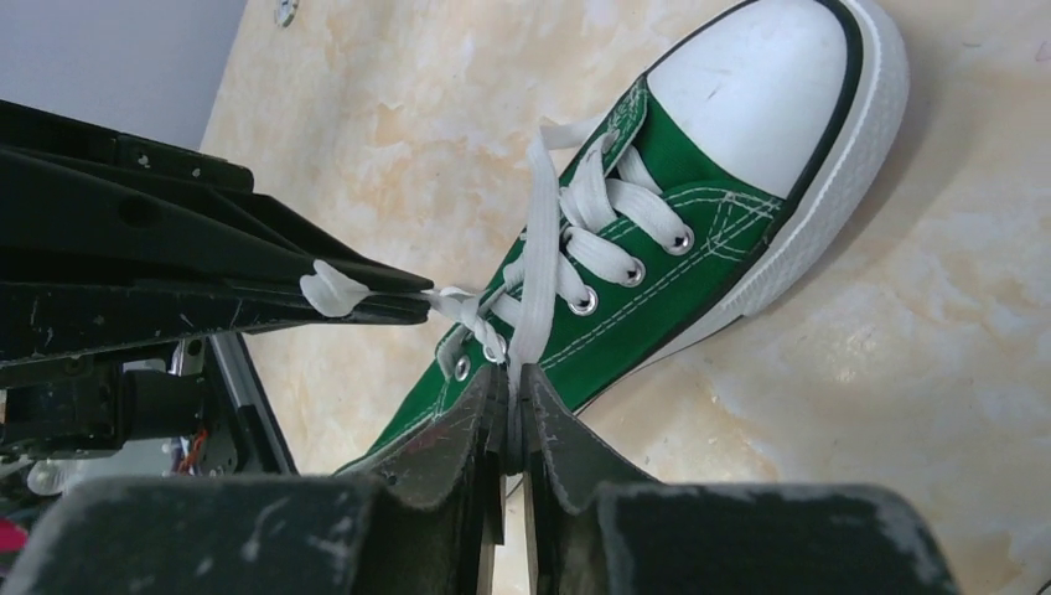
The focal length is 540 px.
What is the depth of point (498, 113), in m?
0.283
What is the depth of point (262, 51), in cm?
50.2
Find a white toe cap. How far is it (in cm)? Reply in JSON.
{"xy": [746, 86], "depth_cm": 15.4}
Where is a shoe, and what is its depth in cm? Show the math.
Pixel: (698, 203)
Edge pixels: (426, 369), (904, 54)
Apparent size = sqrt((904 - 426)^2 + (369 - 54)^2) = 572 px
Real size ≈ 17.9 cm
Depth = focal length * real size / apparent size = 540 * 17.9 / 572 = 16.9 cm
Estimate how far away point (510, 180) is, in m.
0.274
